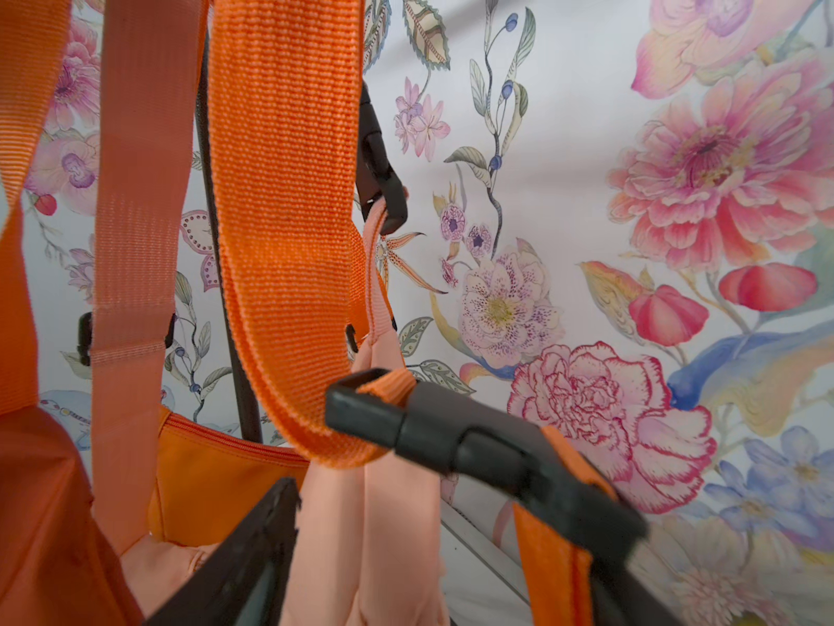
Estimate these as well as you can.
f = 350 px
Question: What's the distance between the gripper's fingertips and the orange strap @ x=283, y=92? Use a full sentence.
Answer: The gap from the gripper tips to the orange strap @ x=283, y=92 is around 9.7 centimeters.

